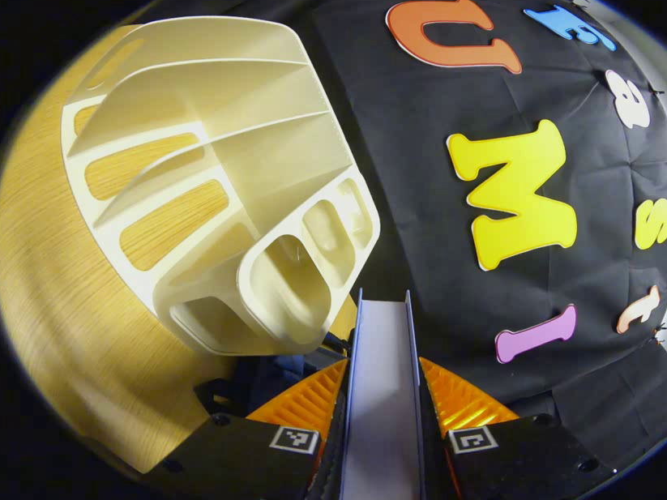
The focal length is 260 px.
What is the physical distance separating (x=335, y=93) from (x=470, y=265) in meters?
0.518

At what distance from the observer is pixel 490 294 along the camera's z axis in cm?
52.6

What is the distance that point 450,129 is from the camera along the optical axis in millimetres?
425

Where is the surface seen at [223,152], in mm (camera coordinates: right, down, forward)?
(-159, -150, 310)

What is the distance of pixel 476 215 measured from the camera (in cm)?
47.9

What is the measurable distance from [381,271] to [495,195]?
32.3cm

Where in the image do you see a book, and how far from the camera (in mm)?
(381, 416), 92 mm

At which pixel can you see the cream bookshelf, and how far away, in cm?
(213,197), 32.0 cm

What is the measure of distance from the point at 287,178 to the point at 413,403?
0.302 metres

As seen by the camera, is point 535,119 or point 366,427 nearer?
point 366,427

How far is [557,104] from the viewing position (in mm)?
320

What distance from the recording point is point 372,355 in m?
0.133

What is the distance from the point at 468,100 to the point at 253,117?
0.418m

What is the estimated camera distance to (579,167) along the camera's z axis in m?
0.360

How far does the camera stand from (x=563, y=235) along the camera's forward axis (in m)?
0.430

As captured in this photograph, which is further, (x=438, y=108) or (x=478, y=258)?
(x=478, y=258)

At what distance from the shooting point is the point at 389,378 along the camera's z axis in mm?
115

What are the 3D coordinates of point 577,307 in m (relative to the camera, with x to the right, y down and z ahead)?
(0.678, 0.186, 0.460)
